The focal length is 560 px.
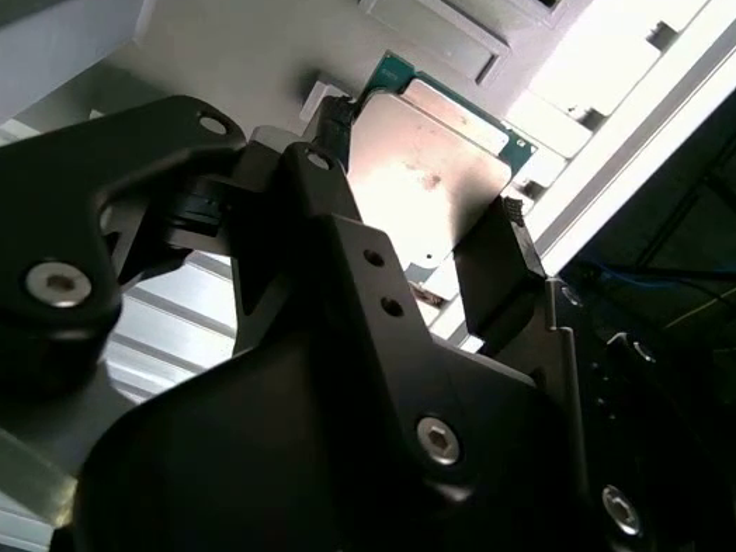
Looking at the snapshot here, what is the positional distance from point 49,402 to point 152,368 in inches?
11.71

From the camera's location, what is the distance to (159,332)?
0.322 meters

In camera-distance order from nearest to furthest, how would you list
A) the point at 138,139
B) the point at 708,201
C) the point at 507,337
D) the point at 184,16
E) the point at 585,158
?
the point at 138,139 < the point at 507,337 < the point at 184,16 < the point at 585,158 < the point at 708,201

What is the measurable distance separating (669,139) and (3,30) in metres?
0.244

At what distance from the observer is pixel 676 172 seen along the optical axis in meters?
1.118

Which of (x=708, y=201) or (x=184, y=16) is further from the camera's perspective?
(x=708, y=201)

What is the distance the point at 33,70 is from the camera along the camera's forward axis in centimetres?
14.2

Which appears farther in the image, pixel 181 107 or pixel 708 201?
pixel 708 201

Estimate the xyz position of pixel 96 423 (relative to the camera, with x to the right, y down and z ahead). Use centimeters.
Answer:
(-3.1, 1.7, 6.4)

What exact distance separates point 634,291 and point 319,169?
1.324 metres

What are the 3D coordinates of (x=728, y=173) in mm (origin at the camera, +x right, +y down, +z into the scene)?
(727, -207, 1107)

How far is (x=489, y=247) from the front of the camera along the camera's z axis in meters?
0.150

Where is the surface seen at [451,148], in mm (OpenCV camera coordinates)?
(22, -33, 144)

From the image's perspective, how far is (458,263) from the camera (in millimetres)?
161

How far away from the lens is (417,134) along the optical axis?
141 millimetres

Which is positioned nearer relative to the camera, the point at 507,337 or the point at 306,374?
the point at 306,374

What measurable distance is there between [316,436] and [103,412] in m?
0.025

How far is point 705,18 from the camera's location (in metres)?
0.214

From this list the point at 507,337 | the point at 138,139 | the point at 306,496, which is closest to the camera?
the point at 306,496

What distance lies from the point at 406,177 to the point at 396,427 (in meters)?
0.095

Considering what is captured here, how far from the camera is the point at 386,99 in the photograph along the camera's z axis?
0.137 meters

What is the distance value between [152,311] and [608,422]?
0.274 meters

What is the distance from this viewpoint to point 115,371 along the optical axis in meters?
0.344
